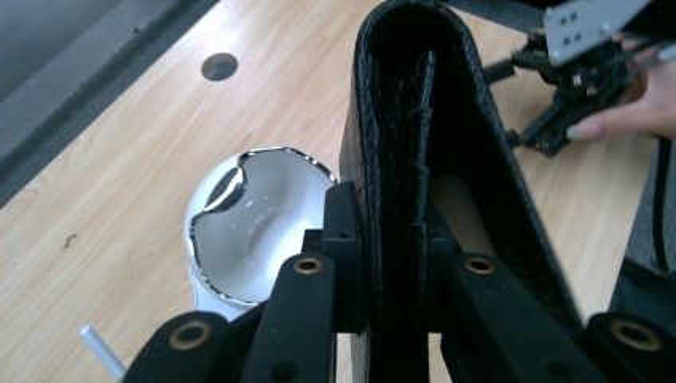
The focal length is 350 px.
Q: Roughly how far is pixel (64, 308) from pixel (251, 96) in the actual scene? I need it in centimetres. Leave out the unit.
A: 29.8
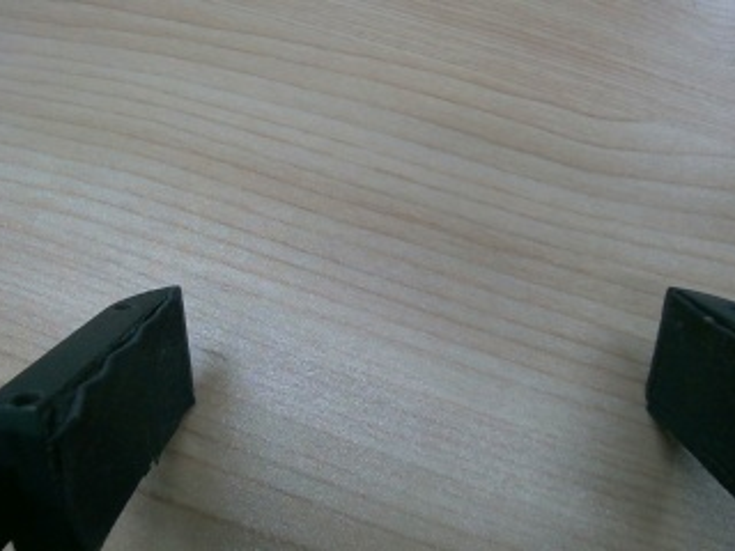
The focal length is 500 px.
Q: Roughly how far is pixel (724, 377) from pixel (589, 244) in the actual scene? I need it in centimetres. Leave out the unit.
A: 4.4
